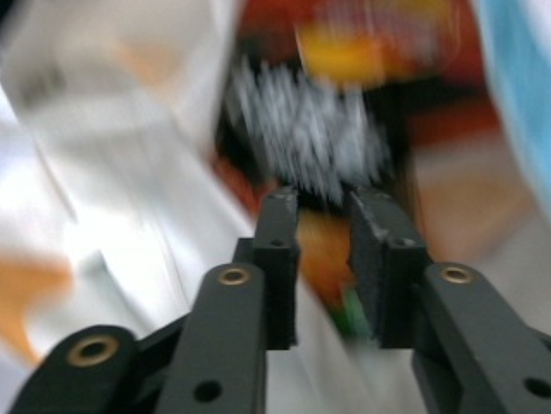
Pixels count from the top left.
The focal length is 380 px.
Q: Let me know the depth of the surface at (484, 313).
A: 5.9 centimetres
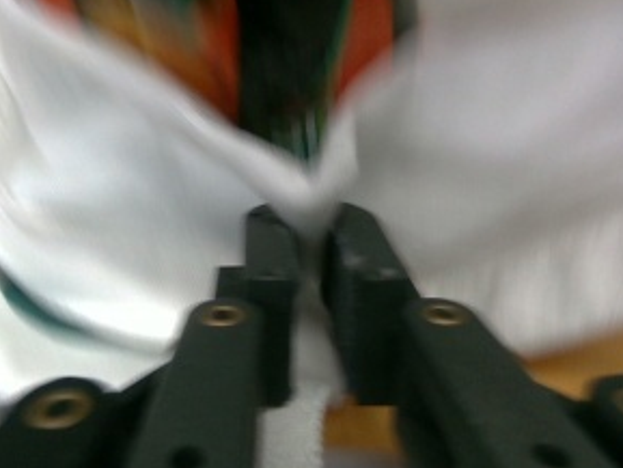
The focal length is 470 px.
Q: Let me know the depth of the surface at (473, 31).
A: 16.8 centimetres
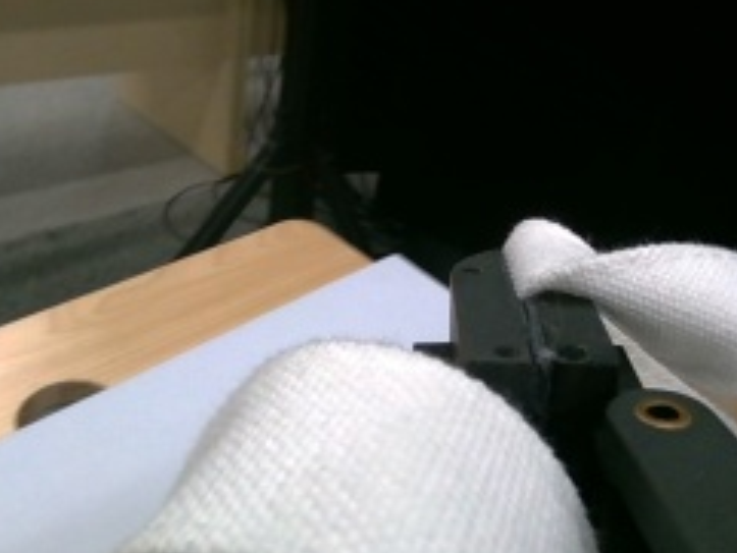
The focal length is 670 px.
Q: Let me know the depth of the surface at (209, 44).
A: 170.9 centimetres
